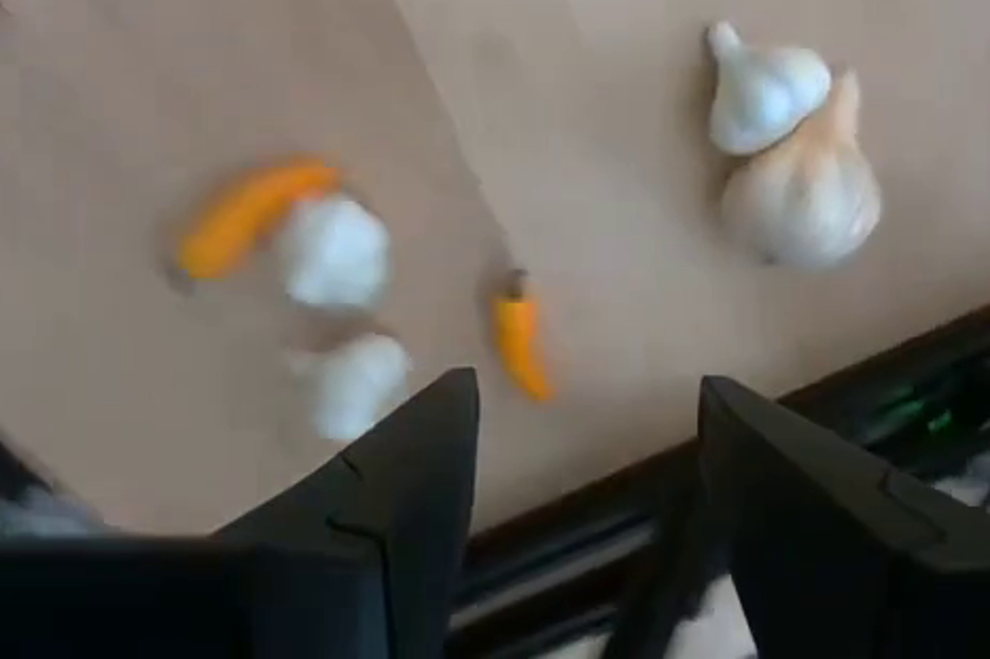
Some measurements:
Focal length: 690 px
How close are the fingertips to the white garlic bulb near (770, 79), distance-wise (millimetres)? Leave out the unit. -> 134
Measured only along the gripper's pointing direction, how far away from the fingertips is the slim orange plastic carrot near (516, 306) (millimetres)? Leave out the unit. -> 123
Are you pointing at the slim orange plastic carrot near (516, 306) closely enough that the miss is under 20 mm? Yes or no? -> no
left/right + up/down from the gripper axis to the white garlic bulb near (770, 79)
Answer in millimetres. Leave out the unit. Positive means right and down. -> (59, -41)
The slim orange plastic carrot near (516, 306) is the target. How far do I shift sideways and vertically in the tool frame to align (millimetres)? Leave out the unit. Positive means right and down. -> (-15, 35)
